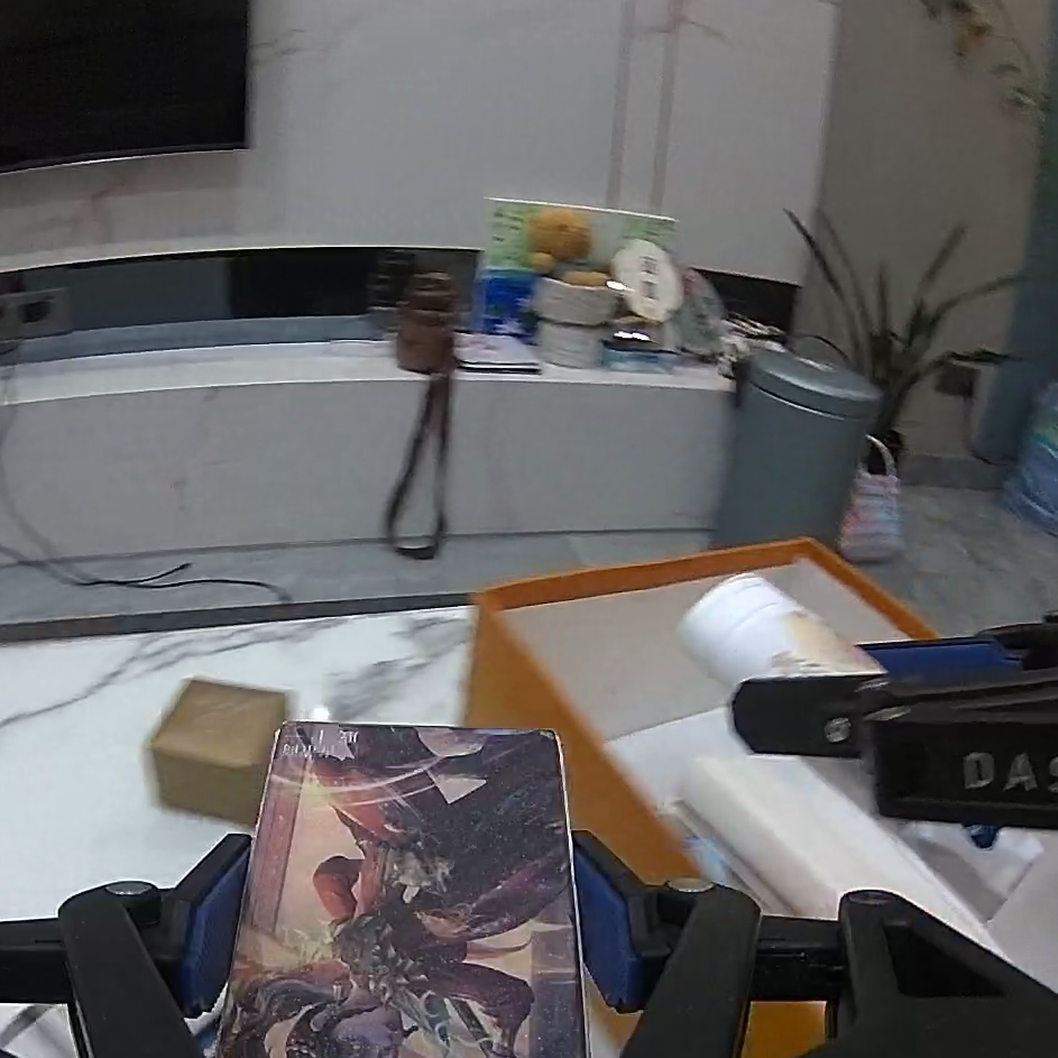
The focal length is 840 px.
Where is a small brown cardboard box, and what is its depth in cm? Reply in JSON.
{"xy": [218, 745], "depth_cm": 37.5}
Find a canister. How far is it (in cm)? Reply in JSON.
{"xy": [751, 627], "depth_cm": 19.0}
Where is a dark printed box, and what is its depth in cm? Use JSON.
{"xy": [408, 902], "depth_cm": 12.5}
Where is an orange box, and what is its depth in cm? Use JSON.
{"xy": [526, 678], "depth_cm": 32.6}
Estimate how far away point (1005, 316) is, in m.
1.671
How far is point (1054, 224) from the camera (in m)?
1.507
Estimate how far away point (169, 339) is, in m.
1.461
